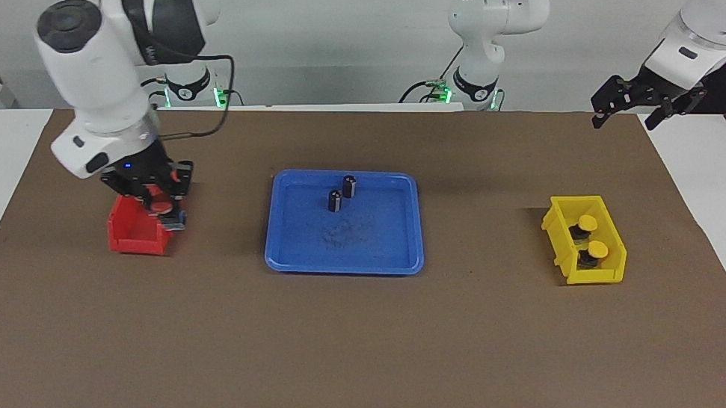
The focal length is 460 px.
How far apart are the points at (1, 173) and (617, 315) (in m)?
1.41
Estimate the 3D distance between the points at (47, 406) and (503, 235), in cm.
95.3
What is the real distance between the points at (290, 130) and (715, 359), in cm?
102.7
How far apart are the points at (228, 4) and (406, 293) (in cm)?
125.1
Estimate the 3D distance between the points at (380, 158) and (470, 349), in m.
0.50
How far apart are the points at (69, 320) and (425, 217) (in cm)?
76.8
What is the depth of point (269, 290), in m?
0.94
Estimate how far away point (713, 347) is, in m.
0.90
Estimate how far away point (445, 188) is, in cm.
110.2
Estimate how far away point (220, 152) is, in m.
1.15
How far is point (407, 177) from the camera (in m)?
1.09
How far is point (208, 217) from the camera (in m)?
1.04
